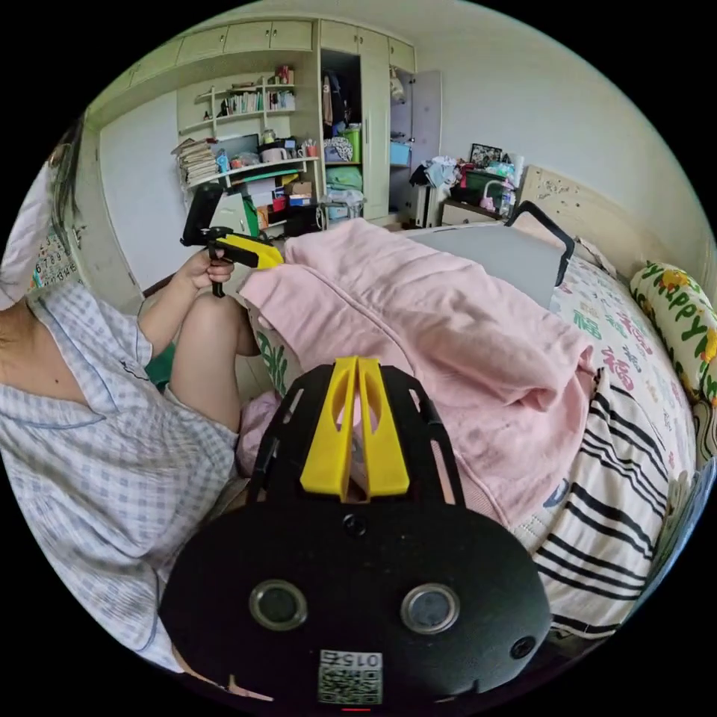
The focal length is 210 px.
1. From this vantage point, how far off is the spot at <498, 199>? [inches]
49.3 in
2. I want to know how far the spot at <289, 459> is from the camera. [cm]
6.5 cm
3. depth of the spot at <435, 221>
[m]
1.761 m
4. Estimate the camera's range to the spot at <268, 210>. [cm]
178.9 cm
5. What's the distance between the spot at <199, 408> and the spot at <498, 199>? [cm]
234.4 cm
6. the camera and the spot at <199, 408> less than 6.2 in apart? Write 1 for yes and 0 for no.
0
